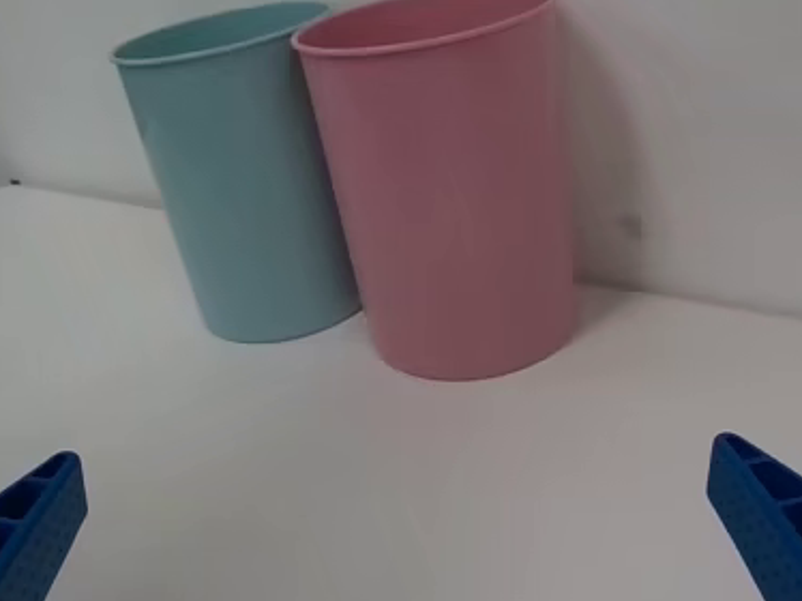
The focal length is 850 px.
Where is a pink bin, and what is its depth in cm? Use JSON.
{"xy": [444, 149], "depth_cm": 47.8}
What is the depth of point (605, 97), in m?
0.561
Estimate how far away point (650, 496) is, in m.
0.424
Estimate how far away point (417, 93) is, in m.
0.462
